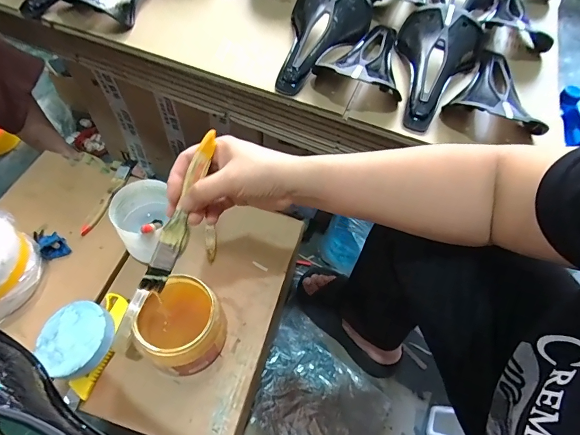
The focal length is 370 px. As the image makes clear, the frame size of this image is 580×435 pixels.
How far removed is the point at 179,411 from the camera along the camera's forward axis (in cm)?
46.8

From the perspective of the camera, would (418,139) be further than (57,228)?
No

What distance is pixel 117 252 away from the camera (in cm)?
58.0

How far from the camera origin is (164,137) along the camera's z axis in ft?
2.745

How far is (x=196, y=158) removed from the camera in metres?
0.341

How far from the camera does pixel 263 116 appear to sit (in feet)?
1.931

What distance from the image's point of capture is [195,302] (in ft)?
1.541

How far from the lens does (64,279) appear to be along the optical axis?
21.72 inches

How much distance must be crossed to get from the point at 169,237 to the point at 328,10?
0.439 m

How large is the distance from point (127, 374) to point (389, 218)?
15.41 inches

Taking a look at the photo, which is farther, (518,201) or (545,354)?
(518,201)

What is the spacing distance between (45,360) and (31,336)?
0.067 meters

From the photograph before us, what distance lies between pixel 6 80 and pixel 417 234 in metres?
0.721

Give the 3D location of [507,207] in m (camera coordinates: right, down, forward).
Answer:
(0.191, -0.009, 0.324)

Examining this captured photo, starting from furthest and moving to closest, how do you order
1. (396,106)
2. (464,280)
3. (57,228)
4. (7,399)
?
(57,228) > (396,106) > (464,280) > (7,399)

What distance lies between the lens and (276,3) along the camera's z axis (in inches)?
25.82

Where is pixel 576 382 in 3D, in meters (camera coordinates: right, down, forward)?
(0.191, 0.110, 0.245)

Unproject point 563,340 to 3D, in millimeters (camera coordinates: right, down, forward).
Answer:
(197, 88, 265)

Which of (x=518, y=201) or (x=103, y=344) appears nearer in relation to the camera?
(x=518, y=201)

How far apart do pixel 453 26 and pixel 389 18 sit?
0.140 metres

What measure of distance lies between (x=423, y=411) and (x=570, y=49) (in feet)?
4.842

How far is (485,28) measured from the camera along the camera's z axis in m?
0.618

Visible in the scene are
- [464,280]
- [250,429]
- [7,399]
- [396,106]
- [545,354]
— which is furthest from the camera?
[250,429]
